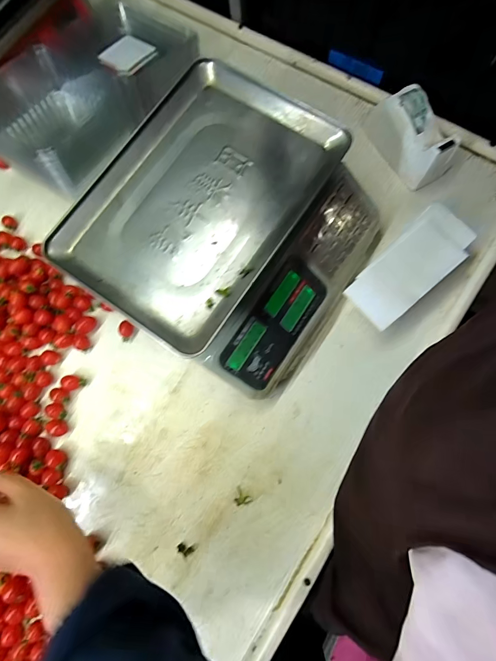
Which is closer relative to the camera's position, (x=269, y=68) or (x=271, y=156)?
(x=271, y=156)

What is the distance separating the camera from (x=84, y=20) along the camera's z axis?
1.821 feet

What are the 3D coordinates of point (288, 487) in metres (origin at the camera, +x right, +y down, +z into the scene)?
(0.056, 0.217, 0.430)

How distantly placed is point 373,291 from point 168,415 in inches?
13.49

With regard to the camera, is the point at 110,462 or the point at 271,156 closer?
the point at 271,156

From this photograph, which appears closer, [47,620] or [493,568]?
[493,568]

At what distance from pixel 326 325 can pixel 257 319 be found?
0.126 metres

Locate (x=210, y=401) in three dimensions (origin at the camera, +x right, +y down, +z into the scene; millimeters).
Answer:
(-56, 105, 462)

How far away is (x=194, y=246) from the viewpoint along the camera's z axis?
376 mm

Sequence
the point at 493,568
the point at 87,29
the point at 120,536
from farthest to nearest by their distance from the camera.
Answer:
the point at 87,29, the point at 120,536, the point at 493,568

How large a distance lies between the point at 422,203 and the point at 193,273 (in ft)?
1.336

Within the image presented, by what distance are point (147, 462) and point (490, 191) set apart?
68.8 centimetres

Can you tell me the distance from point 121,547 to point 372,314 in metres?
0.471

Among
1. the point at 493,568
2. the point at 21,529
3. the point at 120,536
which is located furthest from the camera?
the point at 120,536

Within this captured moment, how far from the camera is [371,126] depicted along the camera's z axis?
525 millimetres

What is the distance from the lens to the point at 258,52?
0.577 metres

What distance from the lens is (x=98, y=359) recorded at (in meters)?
0.480

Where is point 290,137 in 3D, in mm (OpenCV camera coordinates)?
(54, -244, 393)

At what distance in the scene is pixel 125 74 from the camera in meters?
0.501

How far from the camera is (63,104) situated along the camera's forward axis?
521mm

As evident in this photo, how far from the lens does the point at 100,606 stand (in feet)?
0.844

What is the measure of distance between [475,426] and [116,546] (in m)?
0.464

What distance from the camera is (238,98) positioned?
0.408 meters
